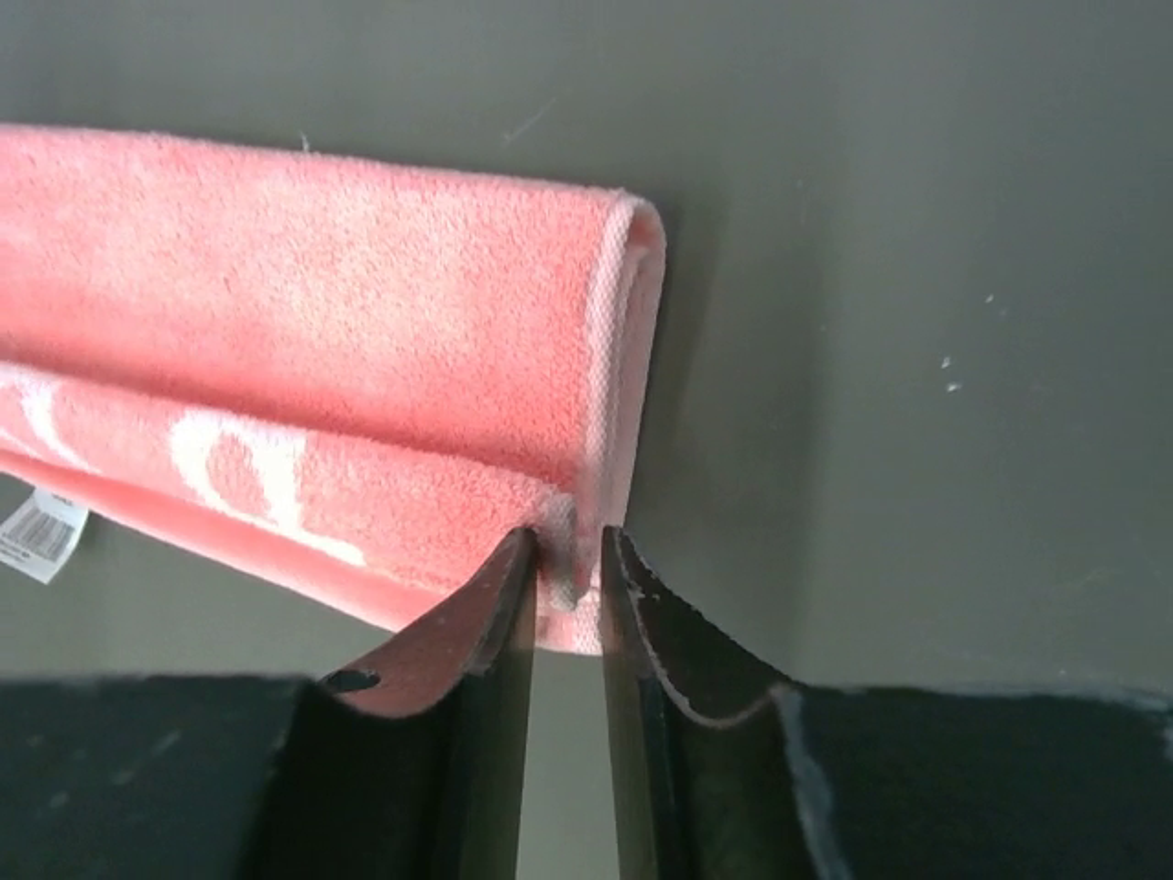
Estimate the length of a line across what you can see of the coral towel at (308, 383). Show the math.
Actual span ≈ 10.9 cm
Edge pixels: (285, 584), (336, 158)
Span in pixels = √((336 − 285)² + (584 − 158)²) = 429 px
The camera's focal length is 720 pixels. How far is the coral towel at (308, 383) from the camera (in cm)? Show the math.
Depth = focal length × actual span ÷ span in pixels = 720 × 10.9 ÷ 429 = 18.3 cm
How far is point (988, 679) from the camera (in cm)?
14.8
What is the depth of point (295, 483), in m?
0.163
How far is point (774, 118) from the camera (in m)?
0.158
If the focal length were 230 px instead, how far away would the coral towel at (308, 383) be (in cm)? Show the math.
Depth = focal length × actual span ÷ span in pixels = 230 × 10.9 ÷ 429 = 5.8 cm
